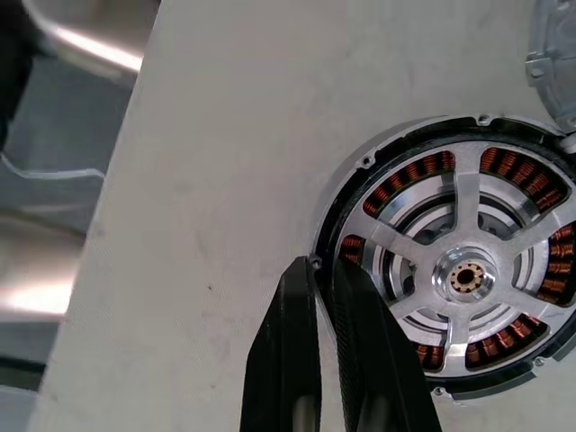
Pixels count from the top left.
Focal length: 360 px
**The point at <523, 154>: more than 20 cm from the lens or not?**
No

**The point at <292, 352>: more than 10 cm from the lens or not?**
No

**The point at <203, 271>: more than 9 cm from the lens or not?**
Yes

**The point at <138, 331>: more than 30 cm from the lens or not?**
No

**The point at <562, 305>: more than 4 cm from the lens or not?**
Yes

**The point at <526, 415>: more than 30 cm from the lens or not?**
No

